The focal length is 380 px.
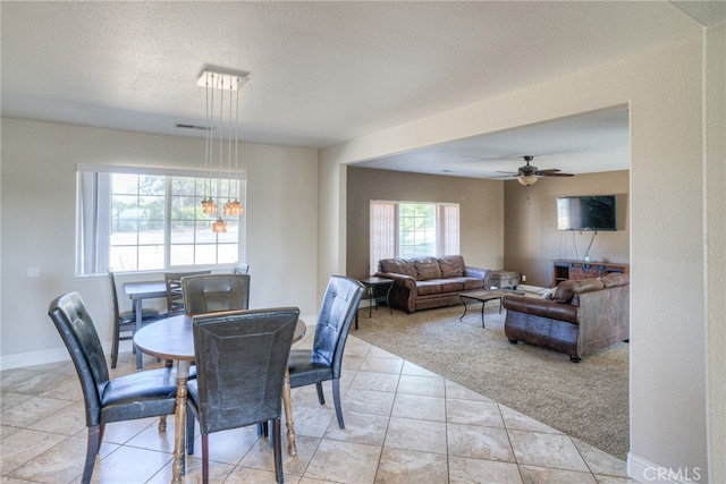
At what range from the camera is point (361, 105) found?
353cm

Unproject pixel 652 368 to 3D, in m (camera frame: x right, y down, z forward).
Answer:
(1.72, 0.75, 2.24)

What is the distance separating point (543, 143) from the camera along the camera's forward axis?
4992 millimetres

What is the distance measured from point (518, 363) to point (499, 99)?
2.76 metres

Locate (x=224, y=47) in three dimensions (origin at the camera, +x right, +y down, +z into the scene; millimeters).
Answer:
(-865, -1214, 2355)

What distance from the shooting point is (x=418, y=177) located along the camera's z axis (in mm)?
7852

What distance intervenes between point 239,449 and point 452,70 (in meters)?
3.00

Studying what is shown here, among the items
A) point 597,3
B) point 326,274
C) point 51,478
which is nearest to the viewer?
point 597,3

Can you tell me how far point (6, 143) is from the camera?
13.0 ft

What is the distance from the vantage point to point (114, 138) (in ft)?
14.6

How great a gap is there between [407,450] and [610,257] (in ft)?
22.1

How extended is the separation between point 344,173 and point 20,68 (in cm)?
343

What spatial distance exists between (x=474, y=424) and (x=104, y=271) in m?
4.33

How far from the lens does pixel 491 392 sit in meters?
3.40

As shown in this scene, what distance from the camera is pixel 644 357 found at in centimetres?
227

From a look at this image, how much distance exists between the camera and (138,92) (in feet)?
10.4

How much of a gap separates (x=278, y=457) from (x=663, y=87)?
3089 mm

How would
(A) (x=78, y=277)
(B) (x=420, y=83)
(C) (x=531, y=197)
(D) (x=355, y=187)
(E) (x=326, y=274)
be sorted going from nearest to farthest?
1. (B) (x=420, y=83)
2. (A) (x=78, y=277)
3. (E) (x=326, y=274)
4. (D) (x=355, y=187)
5. (C) (x=531, y=197)

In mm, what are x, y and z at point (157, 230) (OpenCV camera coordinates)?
(-2586, -142, 4754)

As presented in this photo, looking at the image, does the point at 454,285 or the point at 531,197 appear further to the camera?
the point at 531,197

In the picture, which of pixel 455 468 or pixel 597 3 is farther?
pixel 455 468

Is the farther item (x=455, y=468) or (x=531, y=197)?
(x=531, y=197)

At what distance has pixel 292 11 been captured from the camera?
6.42ft
